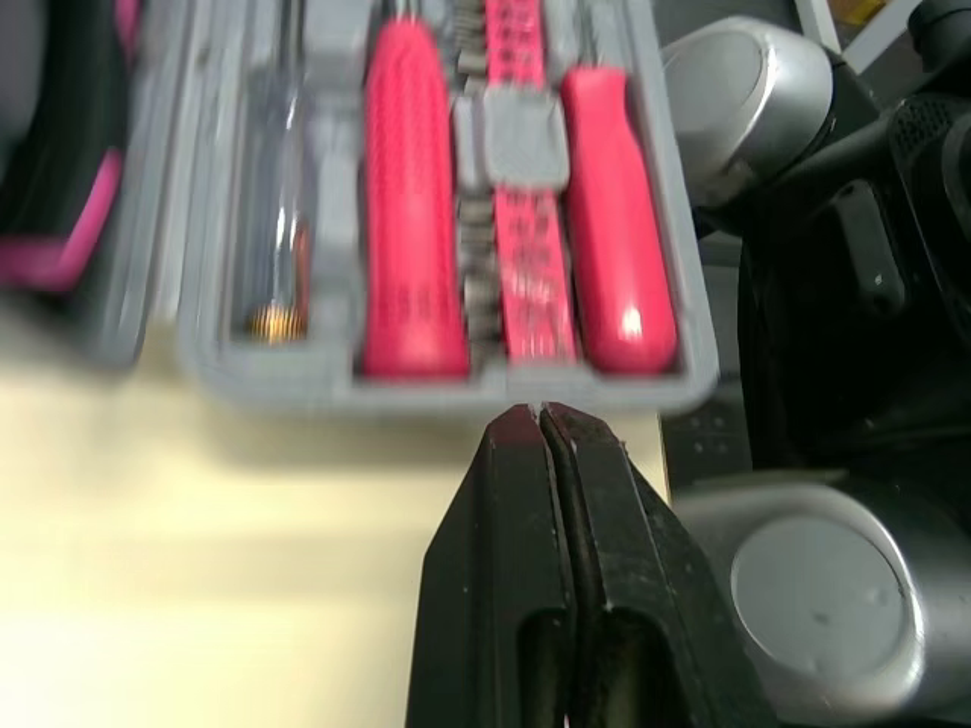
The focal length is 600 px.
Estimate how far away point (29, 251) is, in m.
0.111
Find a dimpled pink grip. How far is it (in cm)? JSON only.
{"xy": [416, 340], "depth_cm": 12.6}
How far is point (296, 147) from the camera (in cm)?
14.3
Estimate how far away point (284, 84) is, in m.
0.146
